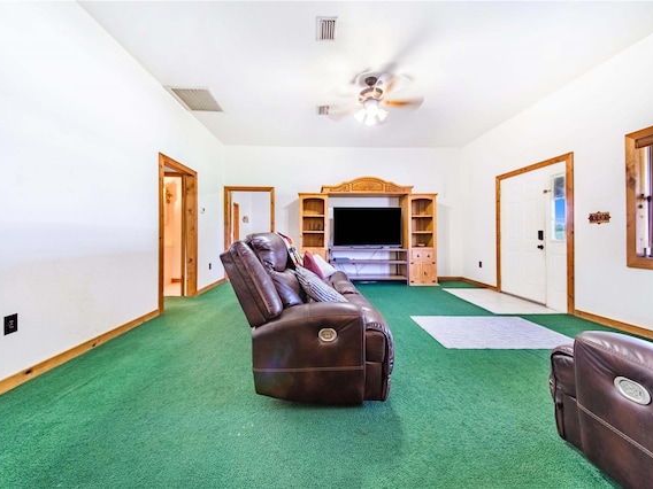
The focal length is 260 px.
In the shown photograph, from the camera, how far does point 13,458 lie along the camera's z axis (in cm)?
106

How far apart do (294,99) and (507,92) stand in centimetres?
265

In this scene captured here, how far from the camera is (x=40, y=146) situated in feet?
5.66

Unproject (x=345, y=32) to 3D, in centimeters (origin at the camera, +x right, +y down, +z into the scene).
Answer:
(15, -181, 224)

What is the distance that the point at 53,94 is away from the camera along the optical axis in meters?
1.80

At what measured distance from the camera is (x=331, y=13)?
80.8 inches

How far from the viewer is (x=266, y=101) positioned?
11.2 ft

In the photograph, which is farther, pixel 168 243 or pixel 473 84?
pixel 168 243

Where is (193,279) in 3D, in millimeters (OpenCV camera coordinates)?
(-2086, 548, 3991)

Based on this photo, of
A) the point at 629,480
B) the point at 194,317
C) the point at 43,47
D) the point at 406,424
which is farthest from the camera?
the point at 194,317

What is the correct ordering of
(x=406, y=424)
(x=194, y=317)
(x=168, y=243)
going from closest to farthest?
(x=406, y=424)
(x=194, y=317)
(x=168, y=243)

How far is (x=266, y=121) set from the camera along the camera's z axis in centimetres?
400

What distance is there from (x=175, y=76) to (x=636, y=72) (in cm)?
460

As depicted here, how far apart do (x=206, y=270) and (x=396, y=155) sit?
14.0 ft

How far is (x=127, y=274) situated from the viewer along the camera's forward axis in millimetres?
2521

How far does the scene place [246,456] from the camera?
3.70 feet

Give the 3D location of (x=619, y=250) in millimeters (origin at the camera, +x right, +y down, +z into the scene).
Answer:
(2941, 65, 2752)

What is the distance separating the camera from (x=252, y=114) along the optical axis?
12.3 feet

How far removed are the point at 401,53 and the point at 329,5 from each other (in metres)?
0.86

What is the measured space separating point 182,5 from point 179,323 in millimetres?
2866

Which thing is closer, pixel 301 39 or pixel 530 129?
pixel 301 39

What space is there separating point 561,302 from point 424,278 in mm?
1988

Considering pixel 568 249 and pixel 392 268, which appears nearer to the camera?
pixel 568 249
